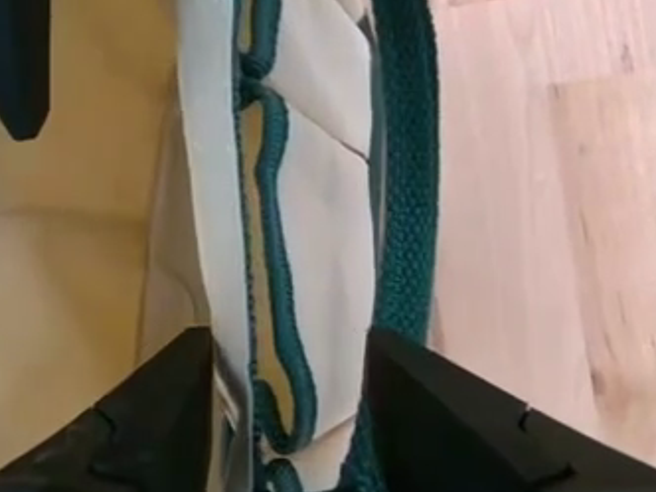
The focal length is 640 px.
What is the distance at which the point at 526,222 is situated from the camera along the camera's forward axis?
0.238 m

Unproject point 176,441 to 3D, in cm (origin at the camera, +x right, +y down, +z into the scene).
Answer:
(-1.8, 2.3, 7.3)

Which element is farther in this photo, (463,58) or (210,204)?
(463,58)

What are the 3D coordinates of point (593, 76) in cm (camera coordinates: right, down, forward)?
(9.2, -6.0, 24.0)

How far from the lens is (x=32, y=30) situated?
90mm

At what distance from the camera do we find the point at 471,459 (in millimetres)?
71

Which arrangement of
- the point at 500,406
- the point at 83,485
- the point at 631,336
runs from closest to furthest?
the point at 83,485, the point at 500,406, the point at 631,336

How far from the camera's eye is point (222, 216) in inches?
3.89

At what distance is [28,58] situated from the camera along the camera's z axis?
91mm

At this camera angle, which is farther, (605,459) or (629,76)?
(629,76)

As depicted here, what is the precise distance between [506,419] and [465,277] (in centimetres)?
16.5

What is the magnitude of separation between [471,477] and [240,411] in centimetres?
3.8

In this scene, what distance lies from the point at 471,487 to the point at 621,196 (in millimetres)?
191

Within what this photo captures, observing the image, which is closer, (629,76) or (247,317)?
(247,317)

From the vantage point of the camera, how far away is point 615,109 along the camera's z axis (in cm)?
23.9

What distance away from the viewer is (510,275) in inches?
9.32

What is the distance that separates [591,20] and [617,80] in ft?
0.076

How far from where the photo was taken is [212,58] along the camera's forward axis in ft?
0.322

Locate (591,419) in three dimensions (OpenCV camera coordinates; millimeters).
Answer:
(89, 60, 233)

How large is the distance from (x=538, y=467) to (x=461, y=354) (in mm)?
174

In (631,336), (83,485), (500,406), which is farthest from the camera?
(631,336)

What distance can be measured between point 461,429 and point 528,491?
13 mm

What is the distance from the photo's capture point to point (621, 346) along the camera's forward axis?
23.4 centimetres
